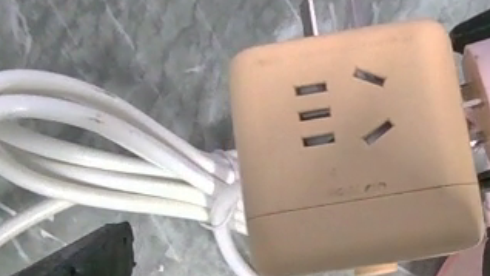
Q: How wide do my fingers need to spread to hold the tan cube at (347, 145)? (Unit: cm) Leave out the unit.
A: 5.4
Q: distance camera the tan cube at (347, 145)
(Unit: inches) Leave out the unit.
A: 6.0
